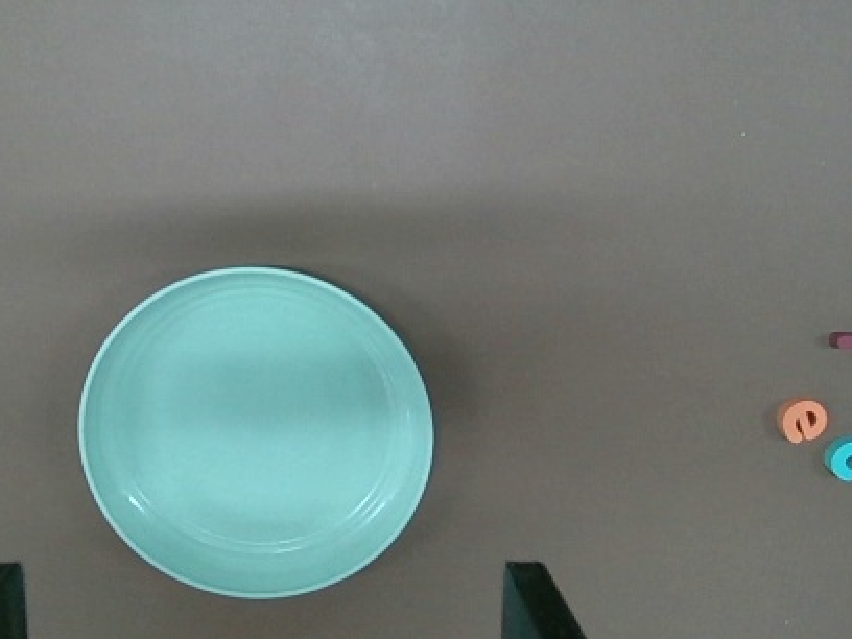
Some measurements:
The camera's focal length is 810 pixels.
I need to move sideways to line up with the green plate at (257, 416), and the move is 2.5 centimeters to the left.
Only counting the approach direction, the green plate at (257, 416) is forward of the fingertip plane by 29.9 centimeters.
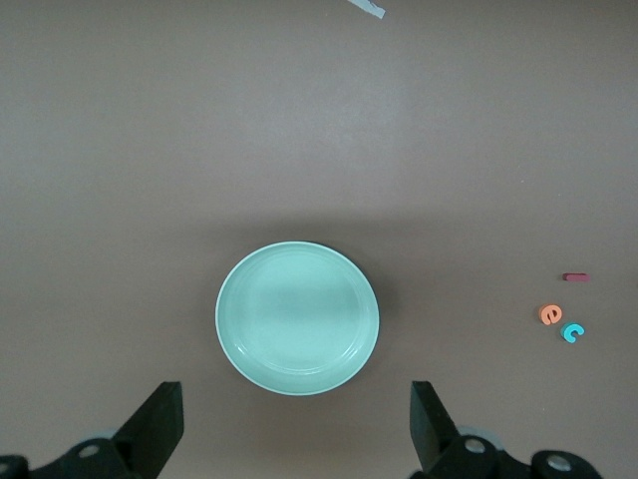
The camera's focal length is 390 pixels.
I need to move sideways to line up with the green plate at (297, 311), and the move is 2.1 centimeters to the left.
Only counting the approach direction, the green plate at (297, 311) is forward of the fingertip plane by 31.4 centimeters.
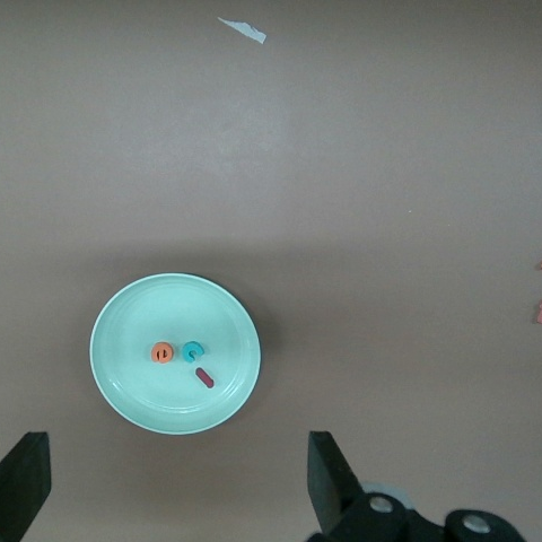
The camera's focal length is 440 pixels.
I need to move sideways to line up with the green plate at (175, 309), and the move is 2.8 centimeters to the left.
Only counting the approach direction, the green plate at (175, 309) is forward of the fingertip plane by 35.0 centimeters.
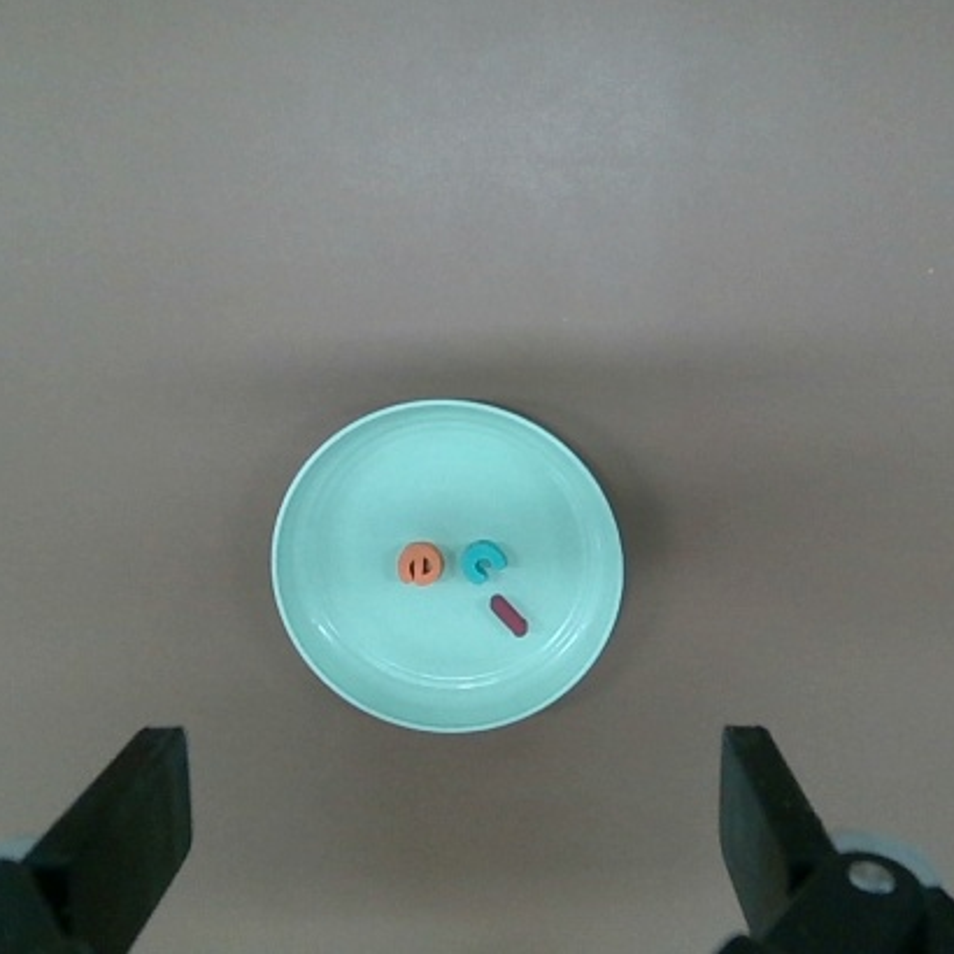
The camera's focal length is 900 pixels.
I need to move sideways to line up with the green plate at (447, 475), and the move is 2.8 centimeters to the left.
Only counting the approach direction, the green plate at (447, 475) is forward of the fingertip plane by 35.0 centimeters.
